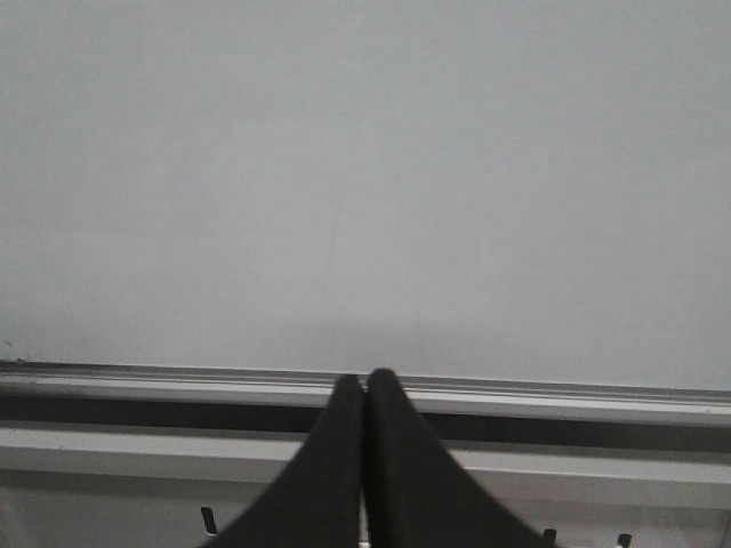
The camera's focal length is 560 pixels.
Of the board at x=366, y=172 and the point at x=170, y=319, the one farther from the camera is the point at x=170, y=319.
The camera is separated from the point at x=491, y=277 by 245 millimetres.
The range from the camera to the point at x=58, y=19 is 216 millimetres.
Judging by eye, the point at x=361, y=43 is 210 millimetres from the camera.
The direct distance between the point at x=278, y=461 and the board at x=366, y=172 works out to 167 millimetres.
The estimated depth of the point at x=687, y=112 from the camera is 211 millimetres.
From the viewpoint of this photo, the point at x=278, y=461 is 301 millimetres away.
Looking through the camera, the point at x=499, y=59 is about 208 millimetres away.
